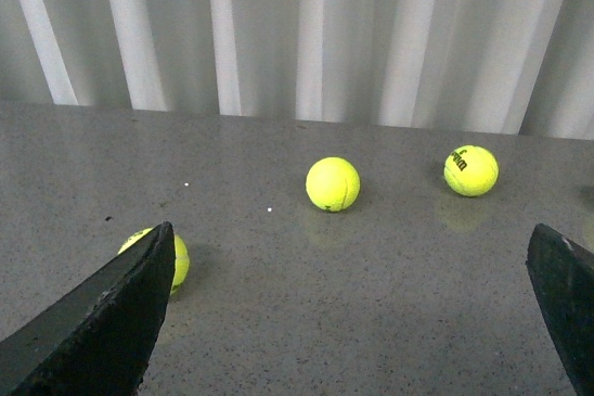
How far should the jaws open to grab the ball near (332, 177) in cm? No need to be exact.

7 centimetres

Depth estimate for the ball near (332, 177), please. (in cm) No need to be exact.

52 centimetres

